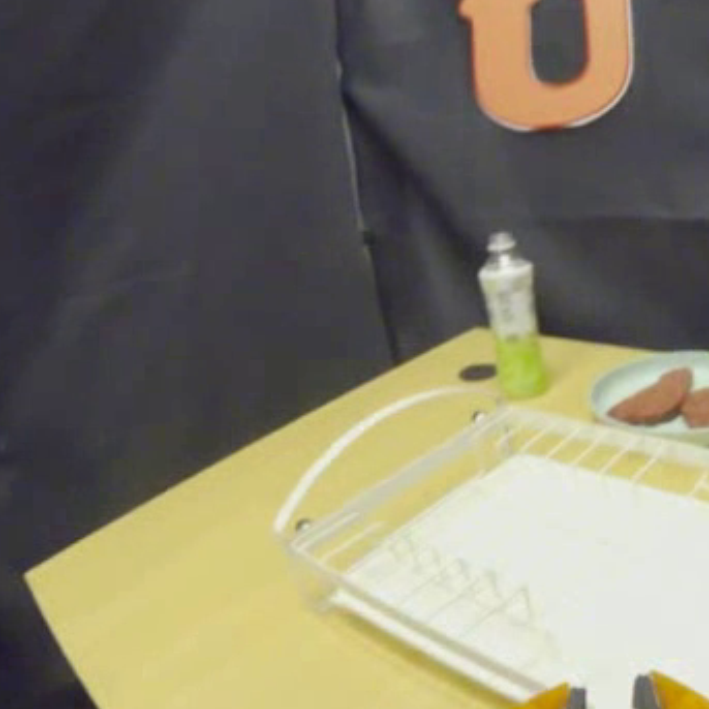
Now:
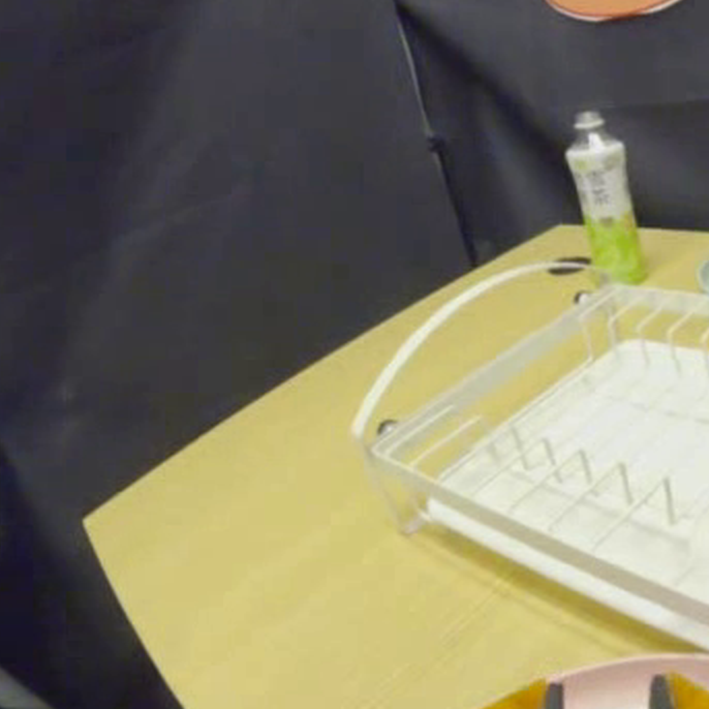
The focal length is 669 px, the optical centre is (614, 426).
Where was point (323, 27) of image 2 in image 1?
[274, 115]
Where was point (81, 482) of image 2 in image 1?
[18, 535]
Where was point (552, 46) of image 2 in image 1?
[482, 152]
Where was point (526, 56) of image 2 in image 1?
[456, 160]
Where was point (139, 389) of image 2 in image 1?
[77, 450]
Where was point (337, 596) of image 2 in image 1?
[254, 662]
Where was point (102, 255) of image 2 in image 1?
[53, 319]
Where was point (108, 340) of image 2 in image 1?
[52, 400]
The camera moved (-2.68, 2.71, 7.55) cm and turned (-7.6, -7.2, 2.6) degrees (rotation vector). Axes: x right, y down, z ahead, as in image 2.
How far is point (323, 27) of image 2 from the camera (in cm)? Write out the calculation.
Same point in image 1: (274, 115)
Lens distortion: too large to triangulate
Depth by eye ≈ 73.1 cm
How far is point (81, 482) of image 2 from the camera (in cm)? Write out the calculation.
Same point in image 1: (18, 535)
Lens distortion: too large to triangulate
Depth by eye ≈ 70.7 cm
